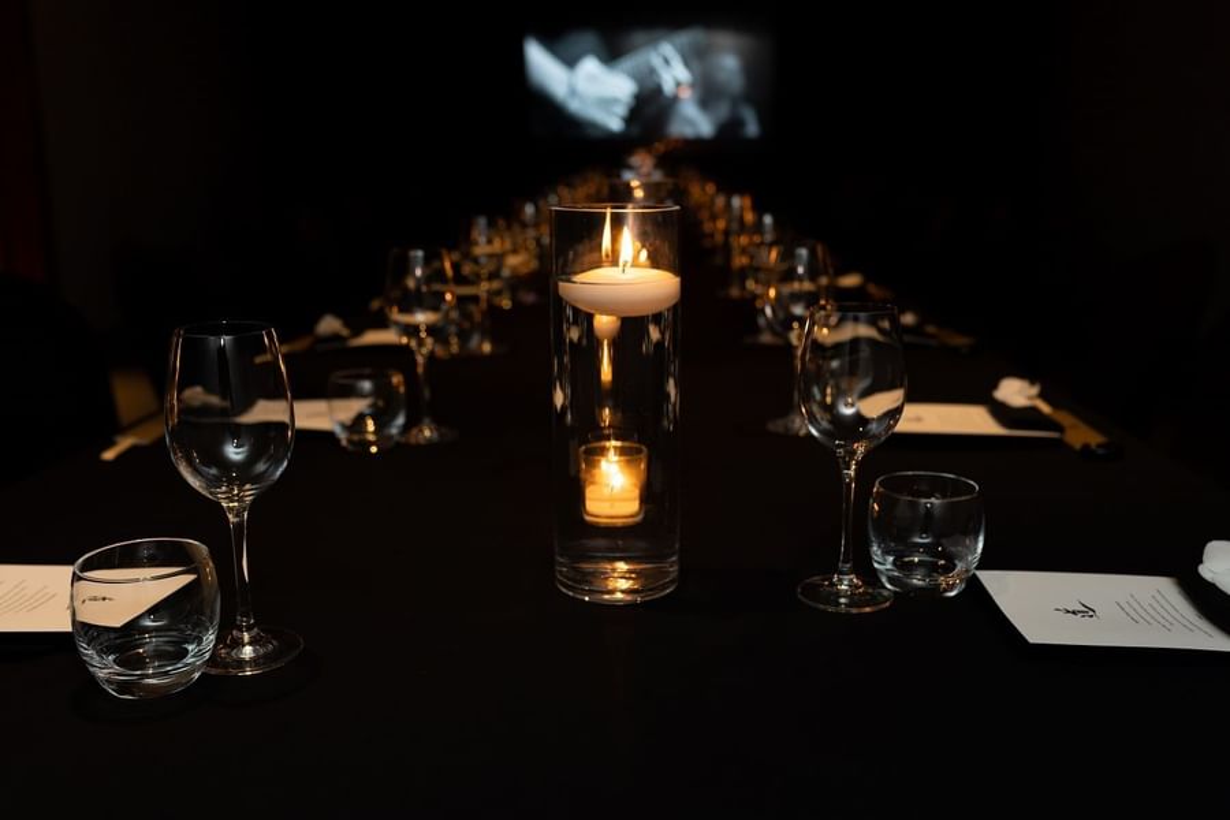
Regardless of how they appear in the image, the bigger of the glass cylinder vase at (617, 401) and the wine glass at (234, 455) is the glass cylinder vase.
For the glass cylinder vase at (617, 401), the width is 0.08 m.
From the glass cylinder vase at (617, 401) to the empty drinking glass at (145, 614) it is 0.34 m.
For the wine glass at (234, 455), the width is 0.07 m.
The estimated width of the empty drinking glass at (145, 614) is 0.09 m.
